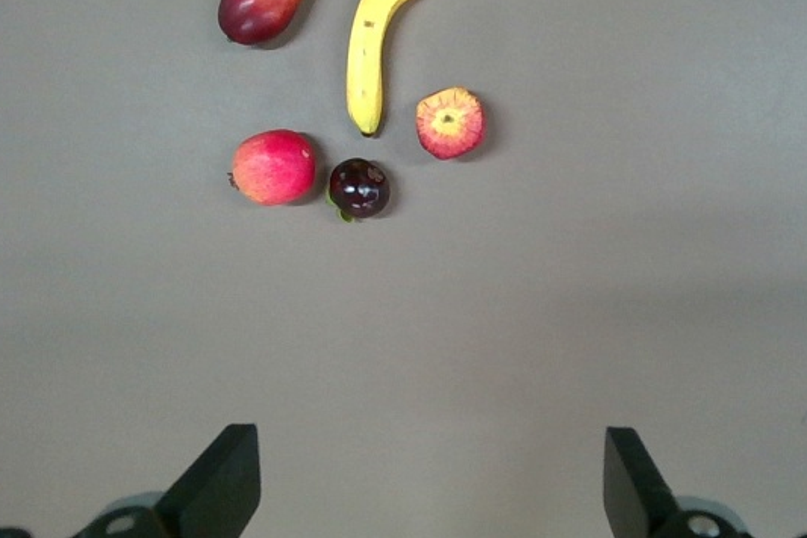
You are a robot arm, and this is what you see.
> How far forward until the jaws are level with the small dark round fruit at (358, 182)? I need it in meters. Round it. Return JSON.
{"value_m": 0.42}
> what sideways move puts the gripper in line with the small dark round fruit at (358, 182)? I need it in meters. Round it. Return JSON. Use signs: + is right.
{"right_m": -0.10}
